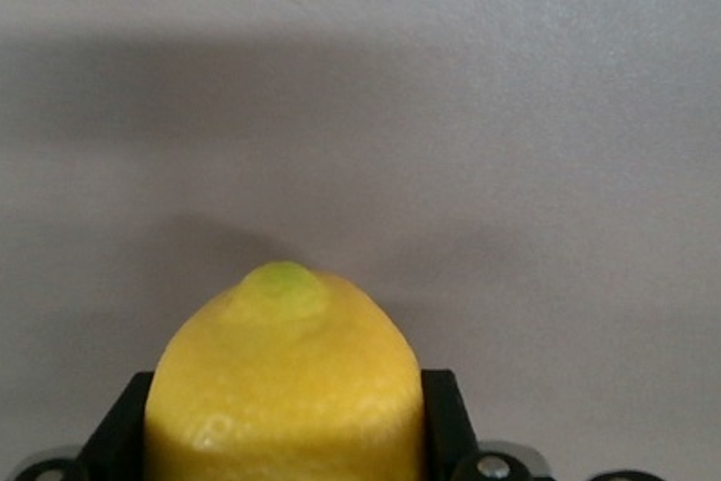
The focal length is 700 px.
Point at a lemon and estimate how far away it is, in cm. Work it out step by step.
Position in the image: (284, 407)
Opposite edges: (145, 420), (421, 420)
Apparent span = 421 − 145 = 276 px
Physical span ≈ 5.2 cm
Depth = focal length × physical span / apparent span = 700 × 5.2 / 276 = 13.2 cm
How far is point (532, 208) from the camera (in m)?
0.19
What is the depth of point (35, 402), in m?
0.20
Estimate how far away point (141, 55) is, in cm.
18.1
